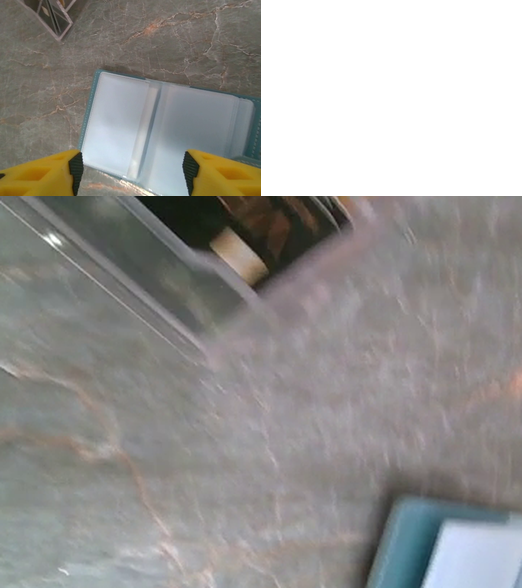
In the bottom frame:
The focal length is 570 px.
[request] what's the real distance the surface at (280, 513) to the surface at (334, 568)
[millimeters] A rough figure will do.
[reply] approximately 32 millimetres
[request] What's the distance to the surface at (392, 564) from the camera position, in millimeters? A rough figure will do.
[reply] approximately 205 millimetres
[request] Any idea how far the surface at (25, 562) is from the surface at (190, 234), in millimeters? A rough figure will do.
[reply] approximately 108 millimetres
